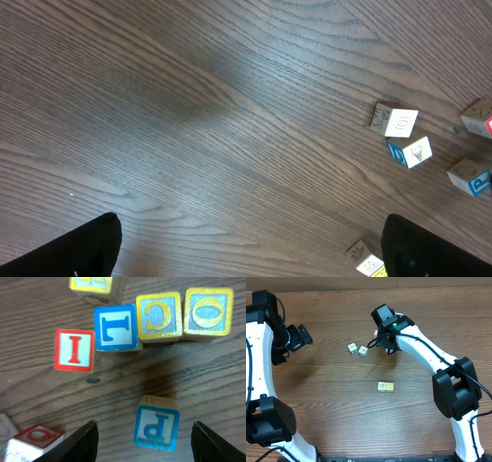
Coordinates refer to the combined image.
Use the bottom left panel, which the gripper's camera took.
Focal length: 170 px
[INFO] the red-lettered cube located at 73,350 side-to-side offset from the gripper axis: 5 cm to the left
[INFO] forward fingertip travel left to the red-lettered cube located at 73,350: 4 cm
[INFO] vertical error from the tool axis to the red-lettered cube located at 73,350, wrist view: 3 cm up
